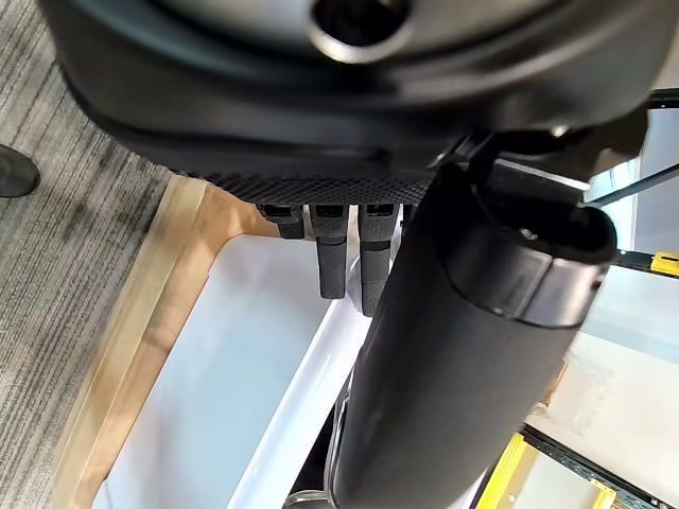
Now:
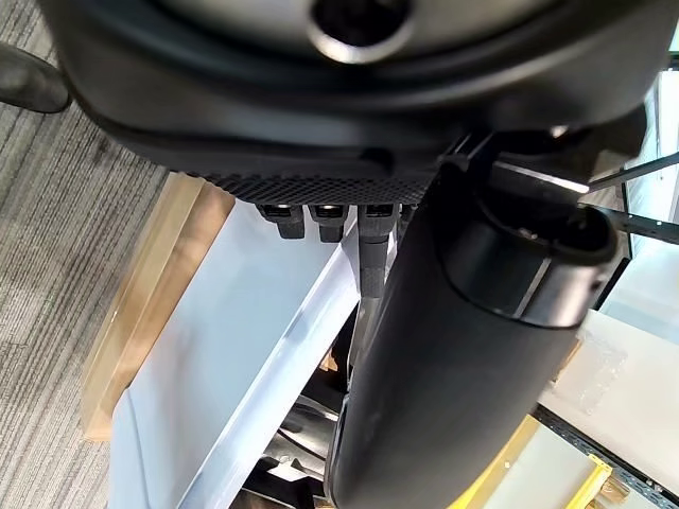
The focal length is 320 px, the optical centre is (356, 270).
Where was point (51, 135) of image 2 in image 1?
[17, 218]
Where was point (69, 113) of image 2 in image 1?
[36, 196]
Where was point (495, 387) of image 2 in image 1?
on the gripper
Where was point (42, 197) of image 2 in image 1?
[9, 280]
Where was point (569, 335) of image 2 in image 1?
on the gripper
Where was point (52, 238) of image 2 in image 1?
[19, 320]
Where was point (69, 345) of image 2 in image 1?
[39, 429]
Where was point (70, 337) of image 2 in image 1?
[40, 421]
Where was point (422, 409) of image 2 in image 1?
on the gripper
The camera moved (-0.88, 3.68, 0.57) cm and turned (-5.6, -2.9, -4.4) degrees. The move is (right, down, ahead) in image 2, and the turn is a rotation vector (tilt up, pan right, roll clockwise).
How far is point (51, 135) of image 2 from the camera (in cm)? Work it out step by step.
Match in image 1: (17, 218)
Lens distortion: small
Without the rotation = (17, 218) rotated by (5.6, 2.9, 4.4) degrees = (48, 164)
Shift in y = 164 - 135 = 29 px
Pixels from centre = 164 - 270 = -106 px
Depth = (focal length * move down - pixels from centre * move ahead) / shift = (320 * 3.68 - (-106) * 0.57) / 29 = (1177.6 - (-60.42)) / 29 = 1238.02 / 29 = 42.7 cm
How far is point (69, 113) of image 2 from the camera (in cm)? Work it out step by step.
Match in image 1: (36, 196)
Lens distortion: small
Without the rotation = (36, 196) rotated by (5.6, 2.9, 4.4) degrees = (65, 143)
Shift in y = 143 - 113 = 30 px
Pixels from centre = 143 - 270 = -127 px
Depth = (focal length * move down - pixels from centre * move ahead) / shift = (320 * 3.68 - (-127) * 0.57) / 30 = (1177.6 - (-72.39)) / 30 = 1249.99 / 30 = 41.7 cm
